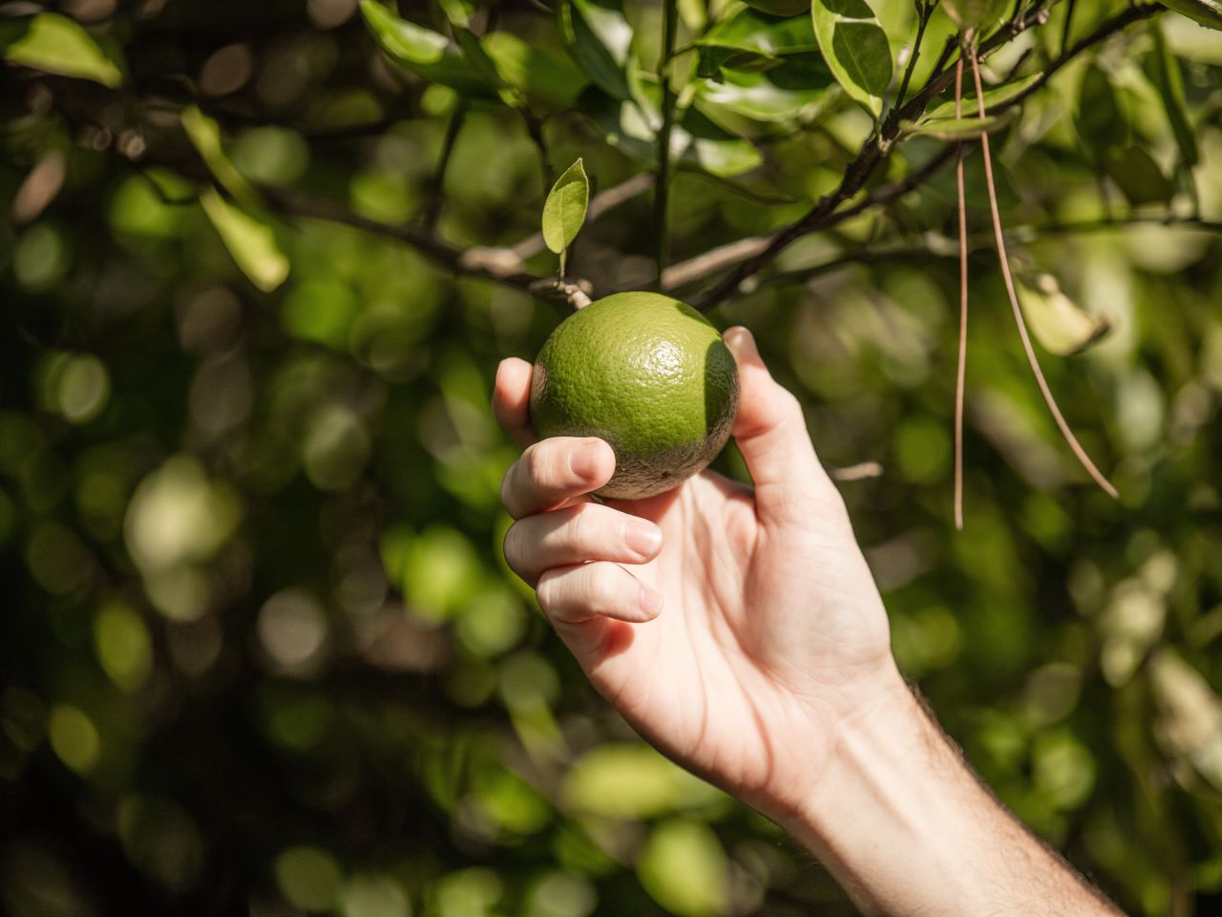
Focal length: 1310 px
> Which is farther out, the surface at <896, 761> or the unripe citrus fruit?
surface at <896, 761>
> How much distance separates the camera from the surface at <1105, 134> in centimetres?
49.0
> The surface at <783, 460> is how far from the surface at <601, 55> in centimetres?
16.8
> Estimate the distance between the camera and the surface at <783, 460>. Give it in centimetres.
50.9
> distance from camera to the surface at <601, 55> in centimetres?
43.7
